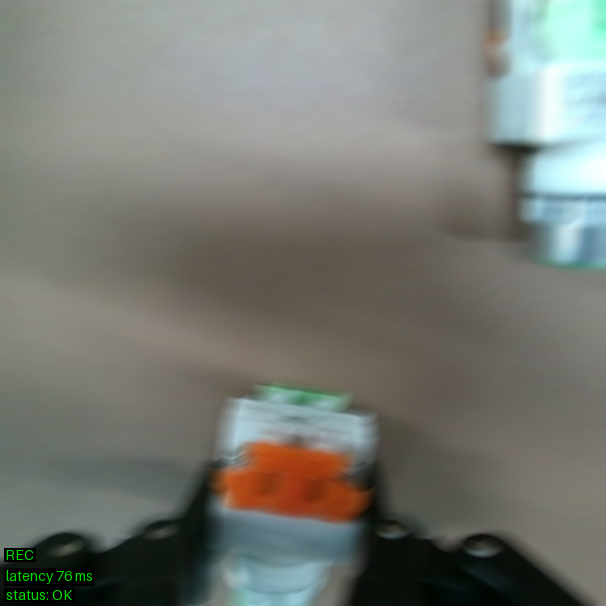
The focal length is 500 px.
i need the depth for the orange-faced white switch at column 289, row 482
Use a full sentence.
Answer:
The depth of the orange-faced white switch at column 289, row 482 is 11.8 centimetres.
